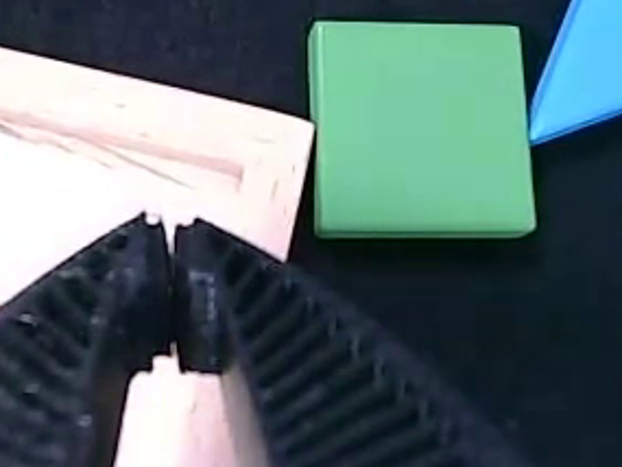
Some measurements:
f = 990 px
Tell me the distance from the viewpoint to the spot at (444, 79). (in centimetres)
16
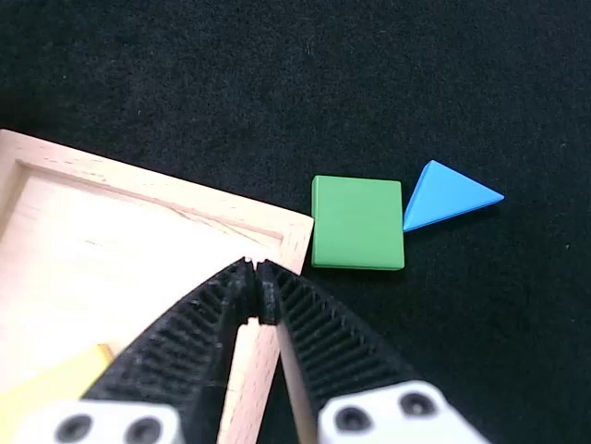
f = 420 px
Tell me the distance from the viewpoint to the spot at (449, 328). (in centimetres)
17
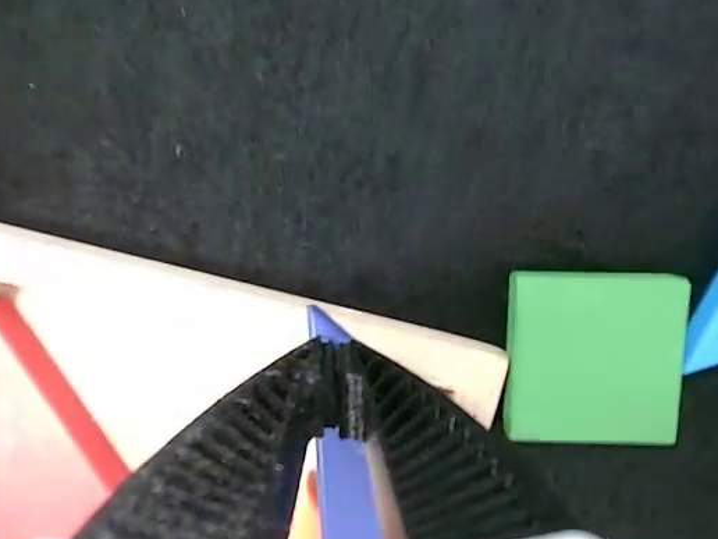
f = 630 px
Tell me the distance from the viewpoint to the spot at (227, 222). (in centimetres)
14
